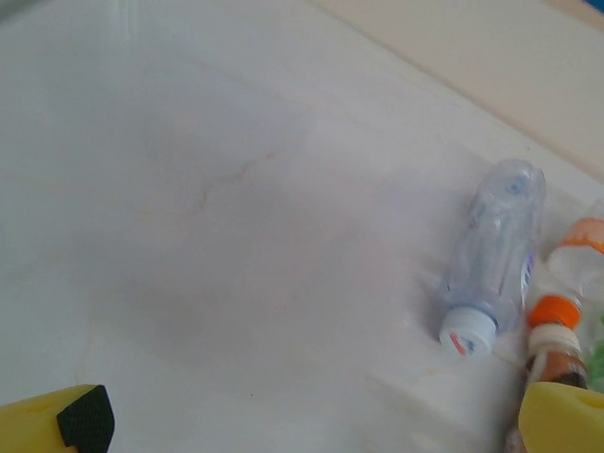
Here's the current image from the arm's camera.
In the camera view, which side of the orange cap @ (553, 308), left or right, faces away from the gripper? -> right
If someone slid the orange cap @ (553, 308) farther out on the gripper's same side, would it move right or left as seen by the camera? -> right
